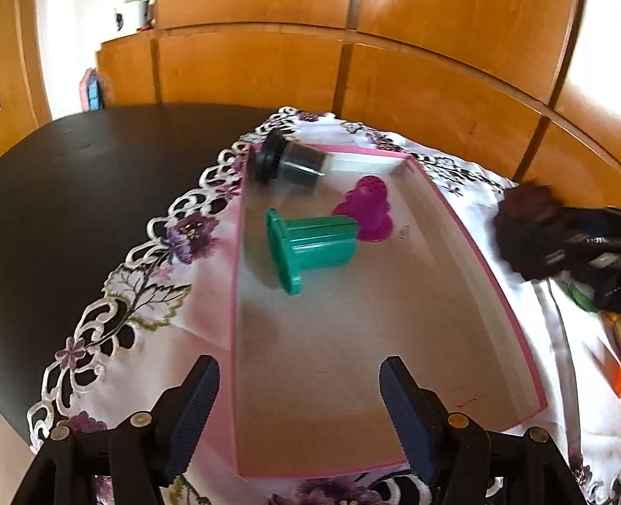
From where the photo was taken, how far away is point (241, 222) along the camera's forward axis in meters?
0.223

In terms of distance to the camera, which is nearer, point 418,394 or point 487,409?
point 418,394

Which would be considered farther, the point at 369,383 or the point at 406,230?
the point at 406,230

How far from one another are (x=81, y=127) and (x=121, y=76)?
0.174m

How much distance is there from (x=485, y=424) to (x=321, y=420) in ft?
0.363

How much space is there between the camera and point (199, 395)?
8.1 cm

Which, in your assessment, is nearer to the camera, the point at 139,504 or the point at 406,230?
the point at 139,504

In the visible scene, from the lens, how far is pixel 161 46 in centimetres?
44.6

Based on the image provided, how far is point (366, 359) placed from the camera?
0.174m

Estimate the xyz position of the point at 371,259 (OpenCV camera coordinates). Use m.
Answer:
(0.049, 0.005, 0.236)

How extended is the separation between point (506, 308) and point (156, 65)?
0.706 meters

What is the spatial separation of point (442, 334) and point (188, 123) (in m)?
0.464

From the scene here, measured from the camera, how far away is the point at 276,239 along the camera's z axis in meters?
0.200

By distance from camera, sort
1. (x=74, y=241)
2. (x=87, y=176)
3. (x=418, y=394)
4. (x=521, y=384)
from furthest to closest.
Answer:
(x=87, y=176) → (x=74, y=241) → (x=521, y=384) → (x=418, y=394)

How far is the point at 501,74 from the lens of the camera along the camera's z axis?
1.206 feet

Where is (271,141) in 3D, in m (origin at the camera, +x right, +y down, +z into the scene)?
(-0.036, -0.104, 0.262)

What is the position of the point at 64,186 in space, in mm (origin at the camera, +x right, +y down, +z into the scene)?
(-328, -100, 293)

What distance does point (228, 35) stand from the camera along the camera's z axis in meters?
0.427

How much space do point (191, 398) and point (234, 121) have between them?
17.63 inches

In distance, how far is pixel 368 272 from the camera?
226mm

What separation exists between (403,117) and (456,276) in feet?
1.194

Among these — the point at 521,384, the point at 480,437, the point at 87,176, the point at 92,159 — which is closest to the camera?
the point at 480,437

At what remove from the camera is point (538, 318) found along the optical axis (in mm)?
223
